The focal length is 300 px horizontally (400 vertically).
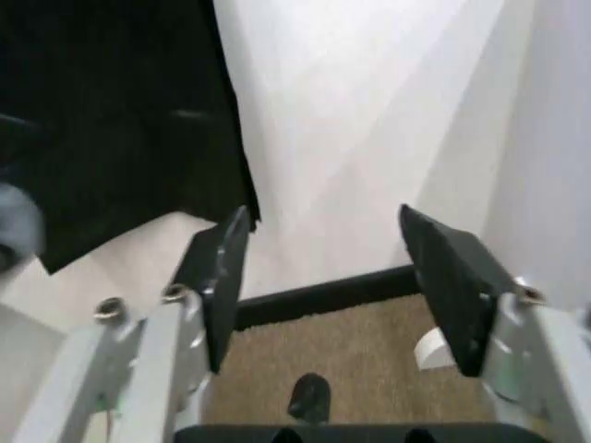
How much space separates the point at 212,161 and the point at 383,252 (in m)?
0.290

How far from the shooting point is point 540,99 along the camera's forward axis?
0.331 meters

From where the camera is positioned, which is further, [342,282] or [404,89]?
[342,282]

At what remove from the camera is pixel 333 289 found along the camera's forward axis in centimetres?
50.3

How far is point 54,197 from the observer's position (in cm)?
35.1

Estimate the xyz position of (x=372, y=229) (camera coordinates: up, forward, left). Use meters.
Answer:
(-0.006, 0.455, -0.122)

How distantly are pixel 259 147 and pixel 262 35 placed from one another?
99 millimetres

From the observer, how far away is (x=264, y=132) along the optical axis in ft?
1.218

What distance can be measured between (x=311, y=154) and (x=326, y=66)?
0.084 metres

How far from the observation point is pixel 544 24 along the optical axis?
1.048 ft

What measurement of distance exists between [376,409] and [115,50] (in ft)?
1.500

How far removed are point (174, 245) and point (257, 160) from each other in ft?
0.538

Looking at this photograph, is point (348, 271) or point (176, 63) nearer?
point (176, 63)

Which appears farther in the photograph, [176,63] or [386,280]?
[386,280]

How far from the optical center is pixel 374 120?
0.373 metres

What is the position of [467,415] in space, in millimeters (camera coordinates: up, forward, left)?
(-197, 406, -241)

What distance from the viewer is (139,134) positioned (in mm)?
339

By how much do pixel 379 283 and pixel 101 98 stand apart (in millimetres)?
431

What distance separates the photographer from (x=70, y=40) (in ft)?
0.956

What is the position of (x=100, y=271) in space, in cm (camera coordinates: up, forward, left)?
(-5.5, 45.7, 29.5)

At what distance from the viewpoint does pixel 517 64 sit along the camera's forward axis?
0.351 meters
